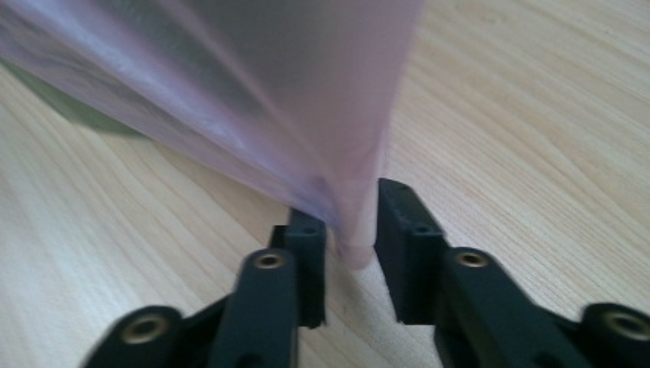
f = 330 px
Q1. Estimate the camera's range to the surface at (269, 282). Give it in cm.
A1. 6.2 cm

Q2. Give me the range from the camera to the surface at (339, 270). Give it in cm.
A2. 10.7 cm

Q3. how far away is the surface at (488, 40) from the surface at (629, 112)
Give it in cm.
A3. 8.5 cm

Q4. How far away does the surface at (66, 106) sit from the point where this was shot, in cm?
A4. 15.3 cm

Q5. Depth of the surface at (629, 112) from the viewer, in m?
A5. 0.179 m

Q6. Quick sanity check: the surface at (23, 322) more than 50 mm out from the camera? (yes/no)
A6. yes

